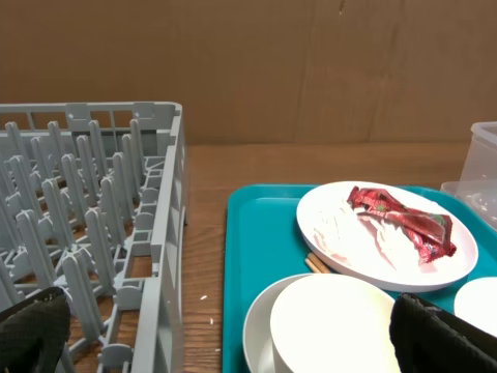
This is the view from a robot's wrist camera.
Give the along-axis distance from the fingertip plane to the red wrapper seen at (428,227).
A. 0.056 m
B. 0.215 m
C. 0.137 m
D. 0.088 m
B
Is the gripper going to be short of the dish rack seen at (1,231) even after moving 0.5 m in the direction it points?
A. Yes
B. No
B
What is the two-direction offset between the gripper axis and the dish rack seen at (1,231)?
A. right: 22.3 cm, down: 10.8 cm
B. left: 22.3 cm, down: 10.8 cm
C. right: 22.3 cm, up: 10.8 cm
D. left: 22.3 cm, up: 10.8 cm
B
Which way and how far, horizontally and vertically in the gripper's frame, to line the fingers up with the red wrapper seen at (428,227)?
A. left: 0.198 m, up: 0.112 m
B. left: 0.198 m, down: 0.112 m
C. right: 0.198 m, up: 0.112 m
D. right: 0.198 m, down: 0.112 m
D
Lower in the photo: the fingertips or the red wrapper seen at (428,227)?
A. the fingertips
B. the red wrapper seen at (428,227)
A
